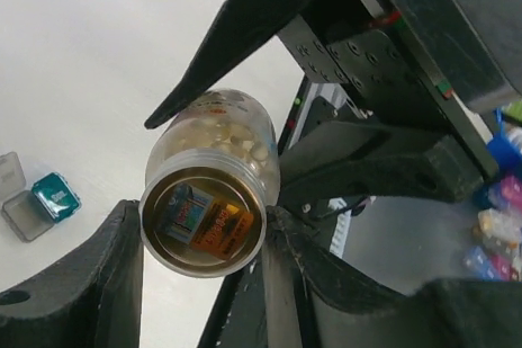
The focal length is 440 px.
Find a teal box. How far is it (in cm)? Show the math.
Position in the image: (53, 194)
Edges: (41, 178), (71, 216)
Apparent size = √((71 − 41)² + (216 − 178)²) = 48 px
Physical size ≈ 4.1 cm
Distance = focal length × physical size / apparent size = 440 × 4.1 / 48 = 37.6 cm
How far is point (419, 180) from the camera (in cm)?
14.2
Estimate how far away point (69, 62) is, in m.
0.454
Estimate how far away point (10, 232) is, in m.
0.371
